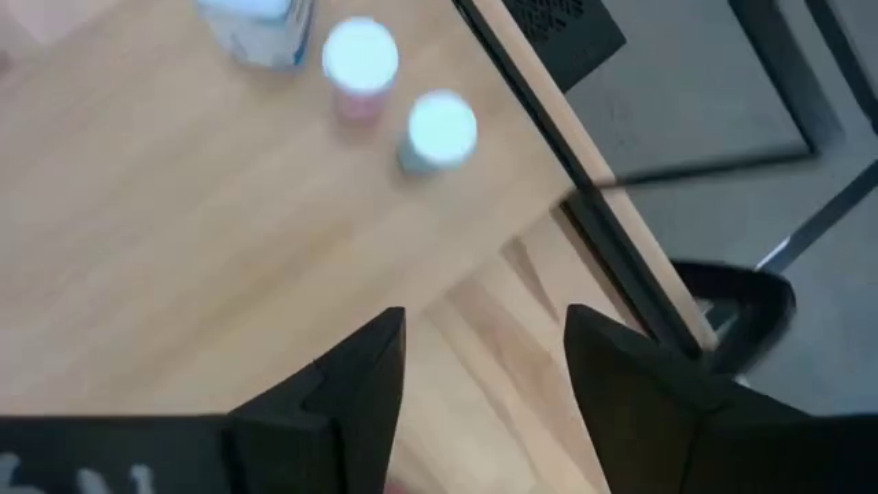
(1) End effector frame, image vertical: up or down toward the white bottle cap at (x=361, y=55)?
Solution: up
(2) The white bottle cap at (x=361, y=55), left or right of the fingertips, and how much?
Solution: 41mm to the left
(3) How far forward until the jaws are level with the white bottle cap at (x=361, y=55)?
Solution: roughly 81mm
